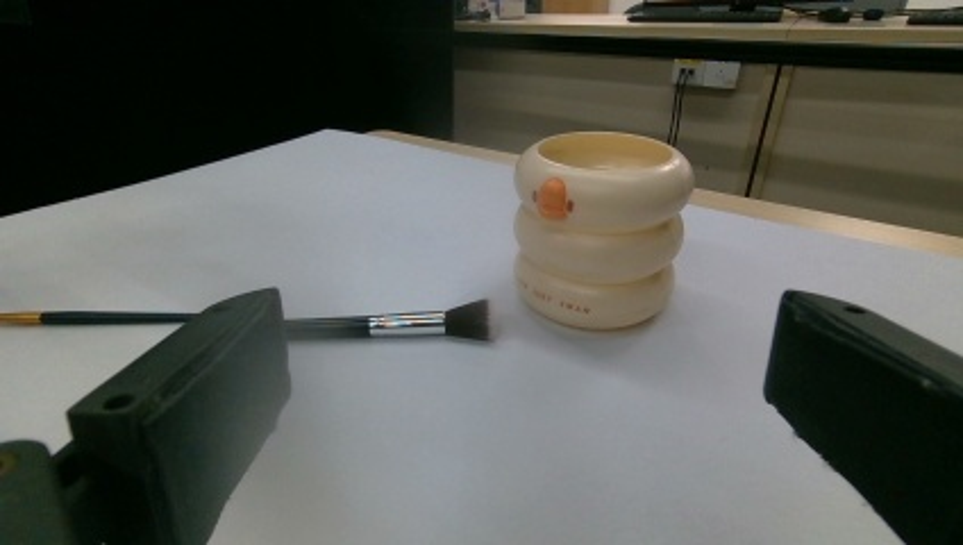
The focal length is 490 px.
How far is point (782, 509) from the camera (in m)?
0.19
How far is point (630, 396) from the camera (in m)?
0.25
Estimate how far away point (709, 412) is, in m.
0.24
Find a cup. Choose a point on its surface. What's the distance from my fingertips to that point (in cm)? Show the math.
Where the fingertips would meet: pixel (519, 299), depth ≈ 11.2 cm
Cup: pixel (603, 228), depth ≈ 25.9 cm
Ahead = object depth - fingertip depth = 25.9 - 11.2 = 14.7 cm
Right of the fingertips ≈ 5.5 cm
Down from the fingertips ≈ -2.9 cm
Total distance = √(ahead² + right² + down²) = √(14.7² + 5.5² + (-2.9)²) = 16.0 cm
